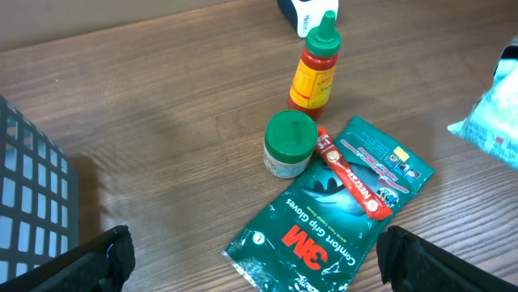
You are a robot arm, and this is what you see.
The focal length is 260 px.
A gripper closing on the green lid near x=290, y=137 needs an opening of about 63 millimeters.
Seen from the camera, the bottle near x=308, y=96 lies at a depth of 368 millimeters.
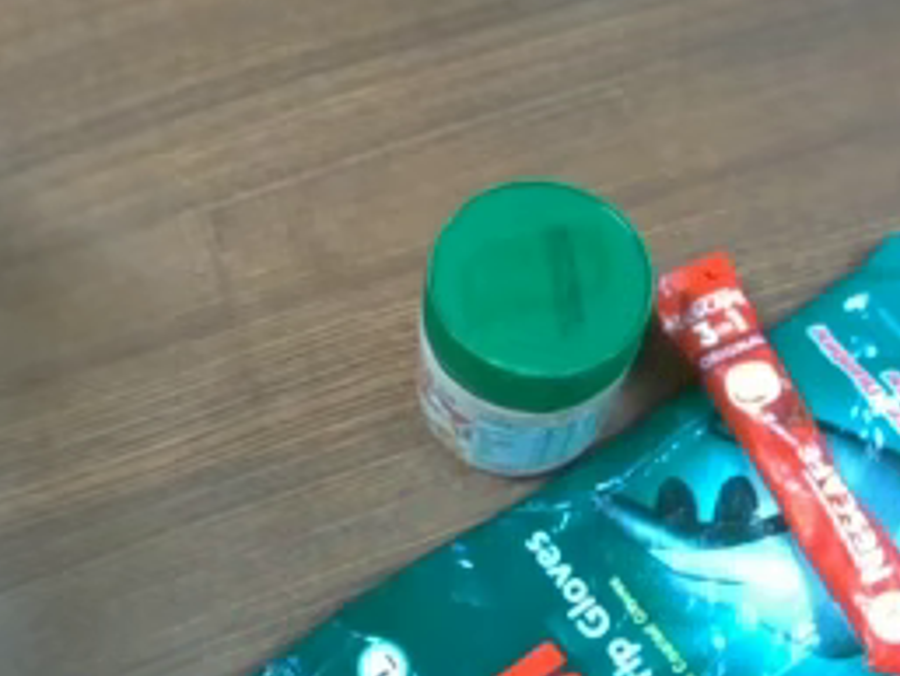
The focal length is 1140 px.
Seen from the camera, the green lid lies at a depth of 325 millimeters.
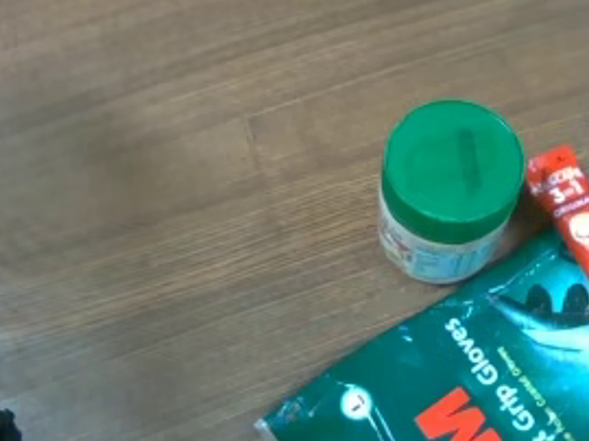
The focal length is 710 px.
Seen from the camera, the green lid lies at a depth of 324 millimeters.
